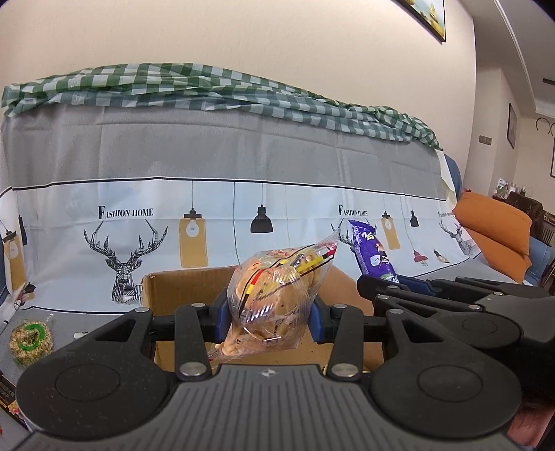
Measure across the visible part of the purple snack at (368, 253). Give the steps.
True size: about 2.6 cm
Edge pixels: (356, 259), (383, 246)
Apparent size = sqrt((383 - 356)^2 + (259 - 246)^2) = 30 px
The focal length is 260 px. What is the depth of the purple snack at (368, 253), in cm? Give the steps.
Depth = focal length * true size / apparent size = 260 * 2.6 / 30 = 22.5 cm
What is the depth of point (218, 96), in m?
0.538
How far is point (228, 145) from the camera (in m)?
0.577
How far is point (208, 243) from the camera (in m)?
0.567
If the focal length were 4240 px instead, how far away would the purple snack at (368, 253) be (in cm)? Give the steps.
Depth = focal length * true size / apparent size = 4240 * 2.6 / 30 = 367.5 cm
